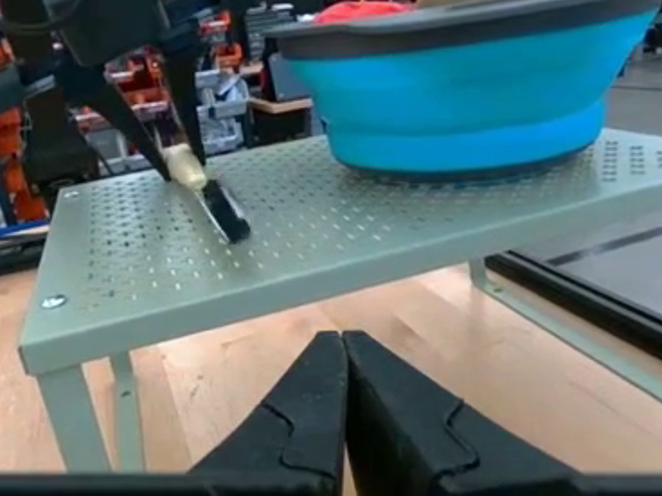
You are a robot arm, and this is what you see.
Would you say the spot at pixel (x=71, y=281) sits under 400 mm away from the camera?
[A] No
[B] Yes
[B] Yes
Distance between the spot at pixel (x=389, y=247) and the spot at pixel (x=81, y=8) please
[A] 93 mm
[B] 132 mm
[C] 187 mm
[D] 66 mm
[C] 187 mm
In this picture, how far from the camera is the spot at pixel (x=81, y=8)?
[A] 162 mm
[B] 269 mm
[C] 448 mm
[B] 269 mm
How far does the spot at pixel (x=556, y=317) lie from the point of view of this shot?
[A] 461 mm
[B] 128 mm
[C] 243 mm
[A] 461 mm
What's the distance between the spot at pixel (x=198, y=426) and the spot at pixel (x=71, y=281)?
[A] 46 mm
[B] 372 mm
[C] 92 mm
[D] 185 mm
[D] 185 mm
